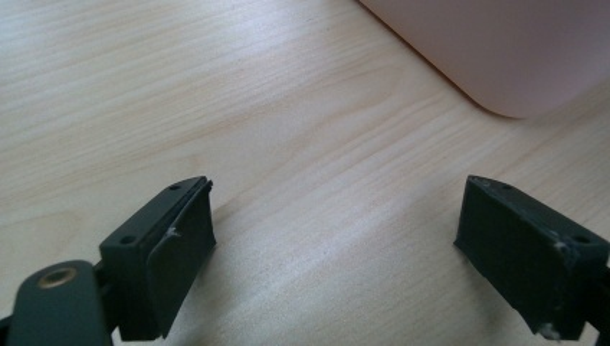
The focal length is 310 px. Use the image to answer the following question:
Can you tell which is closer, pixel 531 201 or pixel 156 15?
pixel 531 201

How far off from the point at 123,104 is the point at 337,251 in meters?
0.105

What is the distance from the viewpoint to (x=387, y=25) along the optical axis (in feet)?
0.503

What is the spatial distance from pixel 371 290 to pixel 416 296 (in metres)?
0.013

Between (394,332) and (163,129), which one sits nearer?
(394,332)

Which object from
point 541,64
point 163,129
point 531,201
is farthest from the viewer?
point 163,129

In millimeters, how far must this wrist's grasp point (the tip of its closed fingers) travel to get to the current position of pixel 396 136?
34

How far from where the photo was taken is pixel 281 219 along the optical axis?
0.343 feet

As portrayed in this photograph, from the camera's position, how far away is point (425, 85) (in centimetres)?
13.4

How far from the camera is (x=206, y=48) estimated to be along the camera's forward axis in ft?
0.476

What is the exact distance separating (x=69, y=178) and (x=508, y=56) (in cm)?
15.7

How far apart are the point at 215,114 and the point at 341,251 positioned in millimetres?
73

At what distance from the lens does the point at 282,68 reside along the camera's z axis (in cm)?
13.9

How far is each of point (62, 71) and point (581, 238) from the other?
188mm

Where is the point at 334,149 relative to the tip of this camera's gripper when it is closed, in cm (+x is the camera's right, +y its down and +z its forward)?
(0.1, -1.6, 0.4)

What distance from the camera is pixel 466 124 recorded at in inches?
4.87

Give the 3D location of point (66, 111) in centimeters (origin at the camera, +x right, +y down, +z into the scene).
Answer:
(-9.7, -2.5, 12.6)

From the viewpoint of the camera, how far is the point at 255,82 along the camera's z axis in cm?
13.4

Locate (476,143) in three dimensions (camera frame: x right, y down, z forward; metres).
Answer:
(0.066, -0.011, 0.119)

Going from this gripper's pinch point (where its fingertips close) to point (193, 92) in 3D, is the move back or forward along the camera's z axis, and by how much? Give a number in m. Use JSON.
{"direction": "forward", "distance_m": 0.018}

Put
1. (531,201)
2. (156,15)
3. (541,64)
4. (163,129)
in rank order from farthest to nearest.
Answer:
(156,15)
(163,129)
(541,64)
(531,201)

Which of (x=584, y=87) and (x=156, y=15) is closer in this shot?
(x=584, y=87)

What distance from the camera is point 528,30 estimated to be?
91 millimetres

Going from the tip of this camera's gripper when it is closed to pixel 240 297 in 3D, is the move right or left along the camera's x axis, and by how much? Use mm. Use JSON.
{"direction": "left", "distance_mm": 29}

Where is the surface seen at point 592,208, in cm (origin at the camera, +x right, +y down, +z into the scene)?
(9.9, 1.2, 10.7)

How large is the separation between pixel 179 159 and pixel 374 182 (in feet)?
0.237

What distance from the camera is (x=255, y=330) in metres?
0.088
